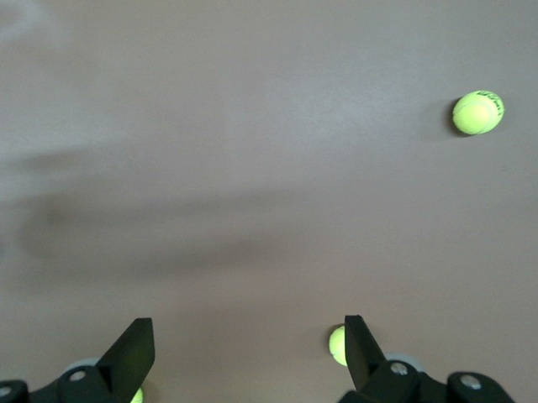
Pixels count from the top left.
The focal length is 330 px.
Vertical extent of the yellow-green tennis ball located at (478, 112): 2.1 inches
